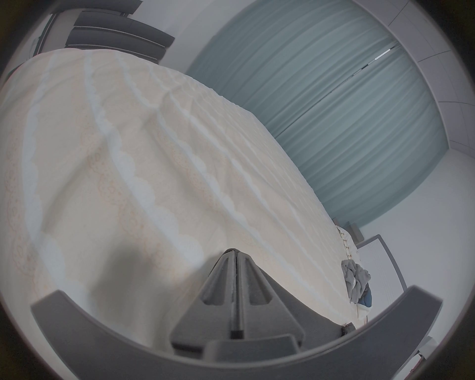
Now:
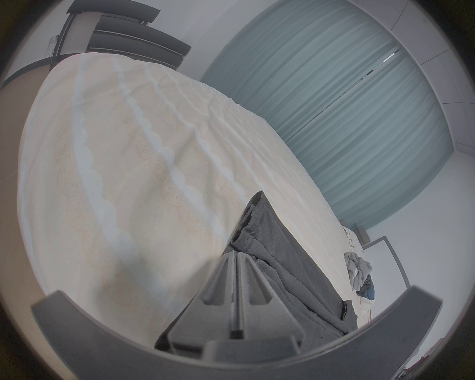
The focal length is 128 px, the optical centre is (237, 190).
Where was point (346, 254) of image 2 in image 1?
[343, 262]
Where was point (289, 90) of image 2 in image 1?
[280, 82]
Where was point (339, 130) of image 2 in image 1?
[333, 125]
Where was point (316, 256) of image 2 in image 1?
[316, 295]
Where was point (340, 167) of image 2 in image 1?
[334, 164]
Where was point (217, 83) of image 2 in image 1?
[203, 75]
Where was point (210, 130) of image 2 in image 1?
[150, 130]
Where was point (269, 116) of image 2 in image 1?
[258, 110]
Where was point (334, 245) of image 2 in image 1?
[333, 258]
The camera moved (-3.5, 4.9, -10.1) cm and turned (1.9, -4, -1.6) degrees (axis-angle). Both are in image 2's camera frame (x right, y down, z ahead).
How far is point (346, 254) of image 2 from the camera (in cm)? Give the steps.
Same point in image 1: (343, 262)
Lens distortion: too large to triangulate
Estimated depth ≈ 53.2 cm
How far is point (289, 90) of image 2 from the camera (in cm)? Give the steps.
Same point in image 1: (280, 82)
Lens distortion: too large to triangulate
Estimated depth ≈ 119.7 cm
